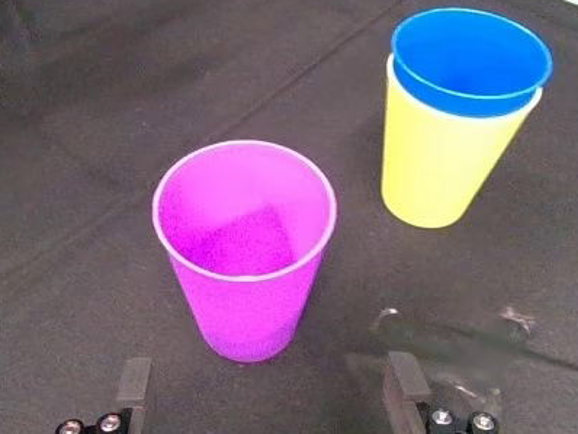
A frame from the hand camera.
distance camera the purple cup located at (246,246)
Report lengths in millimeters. ~262 mm
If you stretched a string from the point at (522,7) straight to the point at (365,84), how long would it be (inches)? ~6.1 in
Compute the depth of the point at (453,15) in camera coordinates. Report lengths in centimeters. ~26.2 cm
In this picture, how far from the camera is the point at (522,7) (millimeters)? ~434 mm
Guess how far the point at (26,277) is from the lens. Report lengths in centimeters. ~27.2 cm
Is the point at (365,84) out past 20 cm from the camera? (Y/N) Y
